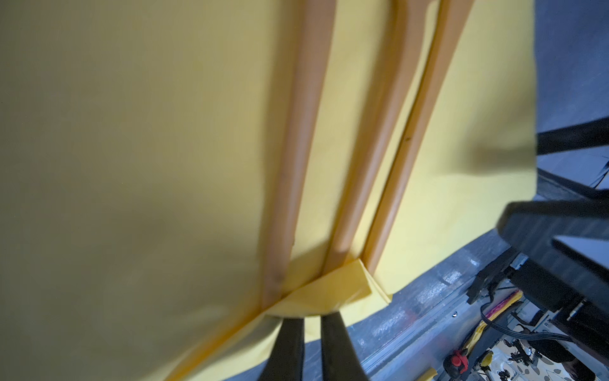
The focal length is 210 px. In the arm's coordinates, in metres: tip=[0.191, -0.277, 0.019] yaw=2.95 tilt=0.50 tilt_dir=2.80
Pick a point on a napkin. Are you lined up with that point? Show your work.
Napkin: at (329, 290)
Going straight down, the gripper lands at: (302, 302)
Error right in the image ≈ 0.008 m
Error up in the image ≈ 0.015 m
Image right, in the arm's axes = (cos(yaw), sin(yaw)) = (cos(2.95), sin(2.95)) = (-0.982, 0.190)
Image up, in the arm's axes = (-sin(yaw), cos(yaw)) = (-0.190, -0.982)
Move = error right * image right + error up * image up = 0.008 * (-0.982, 0.190) + 0.015 * (-0.190, -0.982) = (-0.011, -0.013) m
Target = tip + move = (0.191, -0.277) + (-0.011, -0.013) = (0.180, -0.290) m
Distance to move = sqrt((-0.011)^2 + (-0.013)^2) = 0.017 m
Lined up (within 0.02 m)? 0.017 < 0.02, so yes
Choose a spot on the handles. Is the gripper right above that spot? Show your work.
Handles: at (297, 165)
Going straight down, the gripper lands at: (302, 302)
Error right in the image ≈ -0.002 m
Error up in the image ≈ 0.066 m
Image right, in the arm's axes = (cos(yaw), sin(yaw)) = (cos(2.95), sin(2.95)) = (-0.982, 0.190)
Image up, in the arm's axes = (-sin(yaw), cos(yaw)) = (-0.190, -0.982)
Move = error right * image right + error up * image up = -0.002 * (-0.982, 0.190) + 0.066 * (-0.190, -0.982) = (-0.011, -0.065) m
Target = tip + move = (0.191, -0.277) + (-0.011, -0.065) = (0.180, -0.342) m
Distance to move = sqrt((-0.011)^2 + (-0.065)^2) = 0.066 m
Lined up (within 0.02 m)? 0.066 >= 0.02, so no
